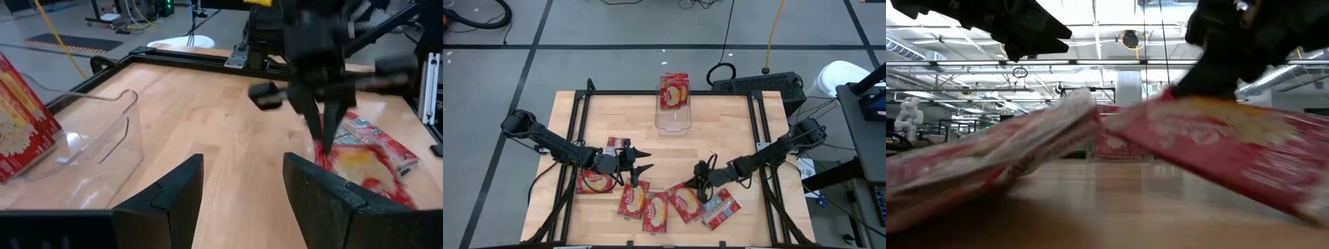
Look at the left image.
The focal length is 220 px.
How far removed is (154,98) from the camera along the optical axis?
0.504m

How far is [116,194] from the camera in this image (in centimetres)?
30.5

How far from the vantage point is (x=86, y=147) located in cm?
22.6

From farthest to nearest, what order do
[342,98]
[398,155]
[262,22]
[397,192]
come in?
[262,22], [398,155], [397,192], [342,98]

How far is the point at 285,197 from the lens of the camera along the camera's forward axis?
305 millimetres

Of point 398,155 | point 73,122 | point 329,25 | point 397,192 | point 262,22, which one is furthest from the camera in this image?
point 262,22

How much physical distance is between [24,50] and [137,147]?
3.723 metres

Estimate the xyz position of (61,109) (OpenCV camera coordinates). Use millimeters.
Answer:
(-335, -36, 462)

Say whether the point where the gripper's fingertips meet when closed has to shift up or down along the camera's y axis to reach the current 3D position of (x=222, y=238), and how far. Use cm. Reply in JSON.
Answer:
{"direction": "down", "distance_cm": 11.1}

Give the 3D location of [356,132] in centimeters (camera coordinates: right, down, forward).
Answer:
(23.4, 1.1, 39.1)

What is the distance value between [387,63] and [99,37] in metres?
3.979

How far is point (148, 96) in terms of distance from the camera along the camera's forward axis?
50.9 cm

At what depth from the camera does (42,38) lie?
330.2 centimetres

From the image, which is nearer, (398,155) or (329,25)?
(329,25)

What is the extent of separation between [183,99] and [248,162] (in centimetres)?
22.4

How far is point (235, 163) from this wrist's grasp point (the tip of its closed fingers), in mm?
246

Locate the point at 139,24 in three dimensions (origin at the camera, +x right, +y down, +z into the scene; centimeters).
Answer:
(-143.8, -177.0, 385.4)

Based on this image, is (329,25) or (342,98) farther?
(342,98)

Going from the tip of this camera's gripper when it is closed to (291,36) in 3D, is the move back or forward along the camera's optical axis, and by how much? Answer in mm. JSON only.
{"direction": "forward", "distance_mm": 130}

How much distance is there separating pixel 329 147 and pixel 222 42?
127.32 inches

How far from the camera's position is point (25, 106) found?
33.8cm

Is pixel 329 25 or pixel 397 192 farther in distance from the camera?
pixel 397 192

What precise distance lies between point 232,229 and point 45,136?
0.328 meters

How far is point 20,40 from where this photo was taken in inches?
126.01

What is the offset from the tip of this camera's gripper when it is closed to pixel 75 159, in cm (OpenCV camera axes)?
(-15.3, 1.2, 10.6)

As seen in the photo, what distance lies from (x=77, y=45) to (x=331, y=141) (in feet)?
12.176

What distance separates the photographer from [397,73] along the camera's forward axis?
0.227 meters
